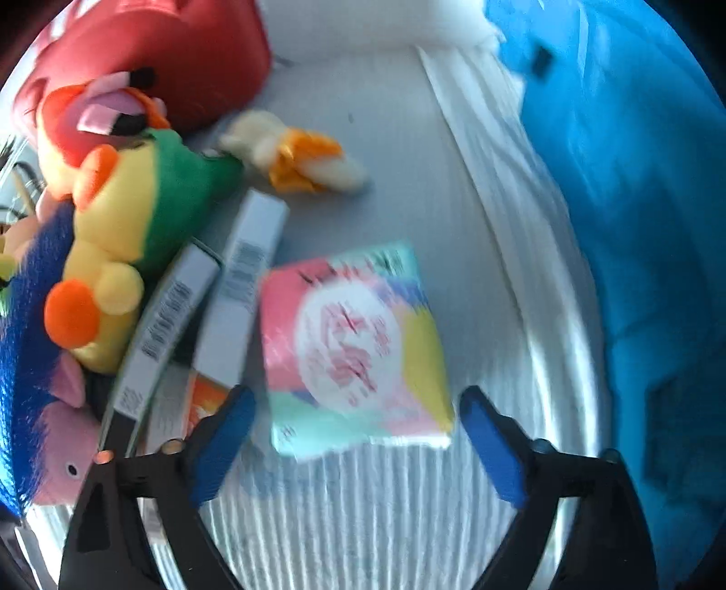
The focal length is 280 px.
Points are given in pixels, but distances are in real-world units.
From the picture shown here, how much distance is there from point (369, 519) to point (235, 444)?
0.088m

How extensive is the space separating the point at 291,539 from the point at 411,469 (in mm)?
84

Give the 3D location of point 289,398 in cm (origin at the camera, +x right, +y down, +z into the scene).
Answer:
(-2.7, 3.5, 10.5)

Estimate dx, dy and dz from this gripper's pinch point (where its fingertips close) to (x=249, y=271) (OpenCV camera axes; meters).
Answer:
(-0.056, -0.056, 0.004)

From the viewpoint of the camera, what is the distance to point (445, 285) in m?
0.155

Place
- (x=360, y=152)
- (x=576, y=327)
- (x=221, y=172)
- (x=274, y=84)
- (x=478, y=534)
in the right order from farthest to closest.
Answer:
(x=274, y=84) → (x=360, y=152) → (x=221, y=172) → (x=576, y=327) → (x=478, y=534)

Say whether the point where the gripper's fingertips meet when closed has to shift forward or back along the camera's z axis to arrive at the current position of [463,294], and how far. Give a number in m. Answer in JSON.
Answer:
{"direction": "forward", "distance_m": 0.023}

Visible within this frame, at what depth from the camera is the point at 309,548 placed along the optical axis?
116 millimetres

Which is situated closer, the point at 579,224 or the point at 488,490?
the point at 488,490

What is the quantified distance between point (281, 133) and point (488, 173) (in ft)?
0.489

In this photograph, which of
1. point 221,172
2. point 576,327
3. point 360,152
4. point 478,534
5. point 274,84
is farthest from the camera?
point 274,84

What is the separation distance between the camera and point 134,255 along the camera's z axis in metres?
0.119

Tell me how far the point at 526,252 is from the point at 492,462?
13.0 centimetres

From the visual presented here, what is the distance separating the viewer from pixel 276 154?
143 millimetres

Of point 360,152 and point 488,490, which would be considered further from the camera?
point 360,152

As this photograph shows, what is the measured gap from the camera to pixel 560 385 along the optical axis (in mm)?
126

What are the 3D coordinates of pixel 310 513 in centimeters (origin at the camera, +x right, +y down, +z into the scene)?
(-2.6, 11.3, 12.3)

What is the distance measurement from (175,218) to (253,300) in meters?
0.073

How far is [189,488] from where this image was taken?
54 mm

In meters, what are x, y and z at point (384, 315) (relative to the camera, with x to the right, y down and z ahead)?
(0.010, 0.002, 0.108)

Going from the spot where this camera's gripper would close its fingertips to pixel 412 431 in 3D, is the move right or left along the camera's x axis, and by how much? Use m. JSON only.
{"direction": "right", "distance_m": 0.020}

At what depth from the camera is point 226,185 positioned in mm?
162

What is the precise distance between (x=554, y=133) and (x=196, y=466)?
26.1 cm

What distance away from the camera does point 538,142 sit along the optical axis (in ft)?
0.528

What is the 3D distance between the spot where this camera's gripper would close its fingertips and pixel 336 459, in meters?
0.044

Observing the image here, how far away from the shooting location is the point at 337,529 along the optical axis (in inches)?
4.70
